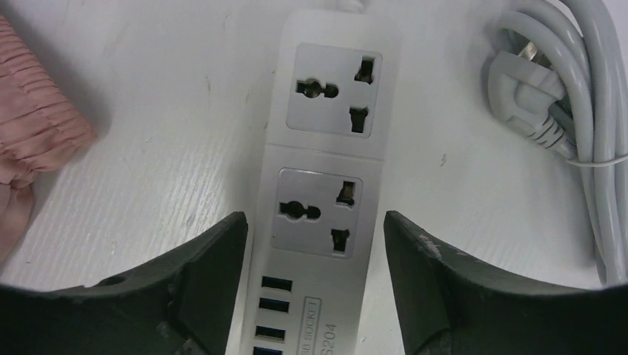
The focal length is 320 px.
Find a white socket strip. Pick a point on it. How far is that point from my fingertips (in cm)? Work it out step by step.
Where the fingertips would meet: pixel (314, 218), depth ≈ 14.9 cm
White socket strip: pixel (329, 151), depth ≈ 13.0 cm
Forward = object depth − fingertip depth = 13.0 − 14.9 = -1.9 cm
Right of the fingertips ≈ 0.6 cm
Down from the fingertips ≈ -2.9 cm
Total distance = √(forward² + right² + down²) = √((-1.9)² + 0.6² + (-2.9)²) = 3.5 cm
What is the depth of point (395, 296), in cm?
12.7
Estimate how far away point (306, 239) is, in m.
0.131
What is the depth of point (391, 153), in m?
0.165
